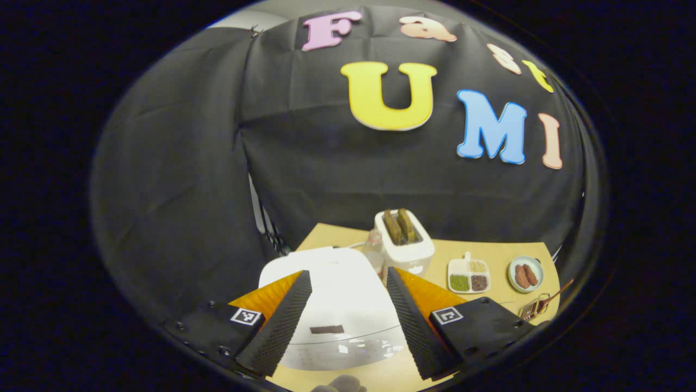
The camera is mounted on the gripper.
### Checking: how far is the spot at pixel 274,319 from my camera right now (cm)? A rough figure will do. Return JSON.
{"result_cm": 7}

### Range to the spot at pixel 259,114 (cm)? A rough figure will do. Return JSON.
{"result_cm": 65}

### Guess how far the spot at pixel 224,274 is from the lens. I need it in cm. A rough figure will do. Return JSON.
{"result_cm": 62}

### What's the camera's distance to the spot at pixel 446,197 (cm)? A rough figure will do. Return JSON.
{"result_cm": 65}

### Compute the norm of the vector from the spot at pixel 446,197 to the spot at pixel 245,172. I need it in cm. A rough figure will do. Return JSON.
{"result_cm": 94}

### What depth does the camera see the spot at pixel 294,225 at (cm)? A rough figure will do. Return JSON.
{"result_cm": 95}

